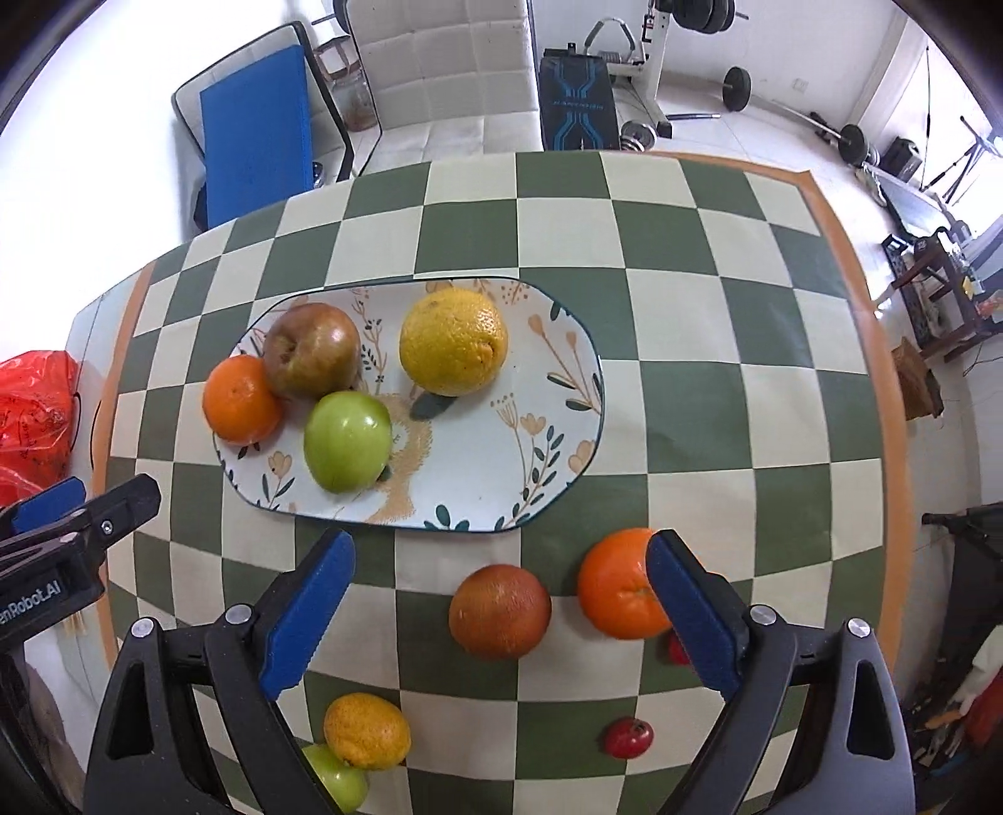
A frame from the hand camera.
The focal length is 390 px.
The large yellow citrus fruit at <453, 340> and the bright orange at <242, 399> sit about 0.15 m from each other.
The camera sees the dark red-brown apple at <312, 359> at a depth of 0.20 m.
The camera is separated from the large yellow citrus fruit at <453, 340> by 0.19 m.
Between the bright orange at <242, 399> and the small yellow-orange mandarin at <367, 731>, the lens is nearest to the small yellow-orange mandarin.
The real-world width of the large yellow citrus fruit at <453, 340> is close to 0.06 m.
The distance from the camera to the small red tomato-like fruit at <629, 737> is 0.17 m.
